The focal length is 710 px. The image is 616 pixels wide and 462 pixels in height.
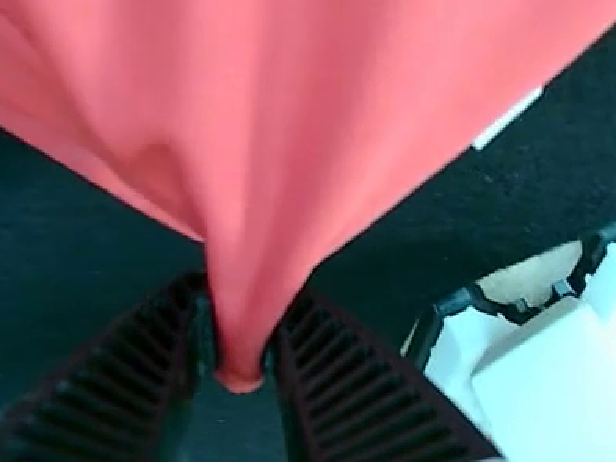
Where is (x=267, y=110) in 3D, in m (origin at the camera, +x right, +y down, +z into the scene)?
(-0.008, -0.023, 0.134)

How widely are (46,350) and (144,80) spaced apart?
85mm

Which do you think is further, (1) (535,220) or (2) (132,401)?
(1) (535,220)

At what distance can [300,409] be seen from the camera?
0.096m

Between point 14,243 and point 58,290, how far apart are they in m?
0.016

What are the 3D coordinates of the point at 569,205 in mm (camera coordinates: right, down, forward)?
(78, -8, 210)

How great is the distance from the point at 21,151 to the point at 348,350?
0.089m

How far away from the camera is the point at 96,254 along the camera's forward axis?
170 mm

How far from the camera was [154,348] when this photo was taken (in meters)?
0.107

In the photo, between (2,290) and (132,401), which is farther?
(2,290)

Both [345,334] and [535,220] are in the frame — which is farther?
[535,220]

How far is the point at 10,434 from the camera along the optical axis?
0.085 metres

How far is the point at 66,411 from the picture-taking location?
91 millimetres

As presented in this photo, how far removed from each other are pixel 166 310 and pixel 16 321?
78 millimetres

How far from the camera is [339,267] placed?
0.208m

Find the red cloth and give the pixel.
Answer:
(287, 54)

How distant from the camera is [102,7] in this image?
129 mm

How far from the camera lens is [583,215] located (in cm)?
21.3
